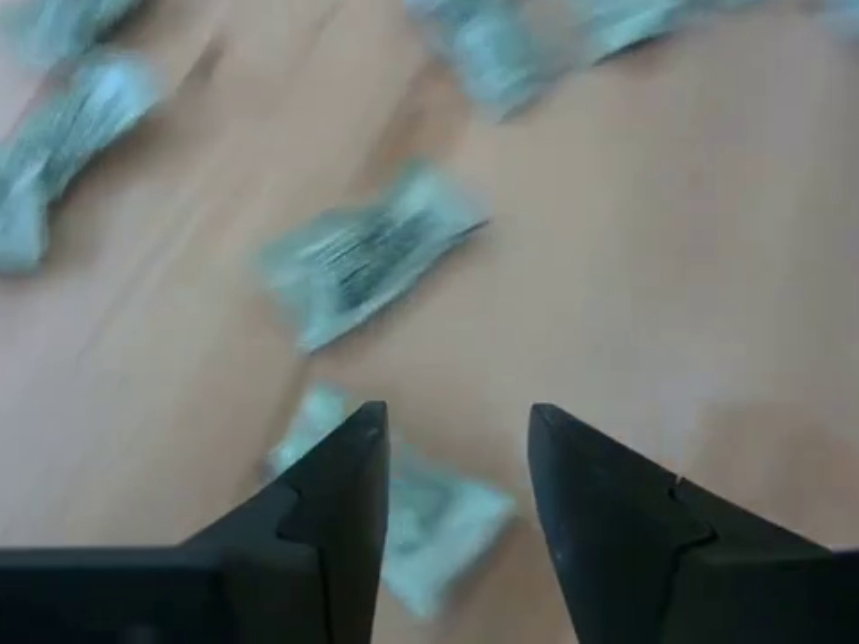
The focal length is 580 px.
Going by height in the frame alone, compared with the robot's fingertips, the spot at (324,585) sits lower.
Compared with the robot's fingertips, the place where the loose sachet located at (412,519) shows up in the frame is lower.
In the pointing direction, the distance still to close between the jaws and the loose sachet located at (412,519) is 0.019 m.
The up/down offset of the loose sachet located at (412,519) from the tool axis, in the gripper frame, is 0.036 m down.
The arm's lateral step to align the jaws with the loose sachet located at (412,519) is 0.009 m to the left.
